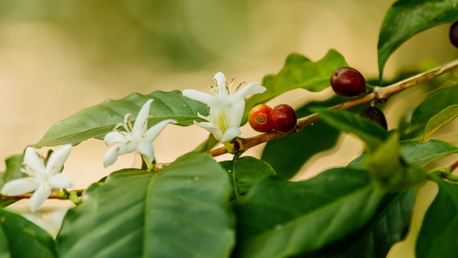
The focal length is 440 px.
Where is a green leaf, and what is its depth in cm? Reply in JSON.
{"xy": [154, 213], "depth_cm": 12.7}
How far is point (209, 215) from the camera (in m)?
0.12
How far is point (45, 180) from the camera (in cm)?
15.0
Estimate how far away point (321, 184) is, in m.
0.13
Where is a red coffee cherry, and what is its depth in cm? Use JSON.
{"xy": [347, 82], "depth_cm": 18.9}
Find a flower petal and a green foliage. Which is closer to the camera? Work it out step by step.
Flower petal: at (142, 119), depth ≈ 15.9 cm
Green foliage: at (117, 112), depth ≈ 19.4 cm
Comparison: 15.9 < 19.4
Closer to the camera: flower petal
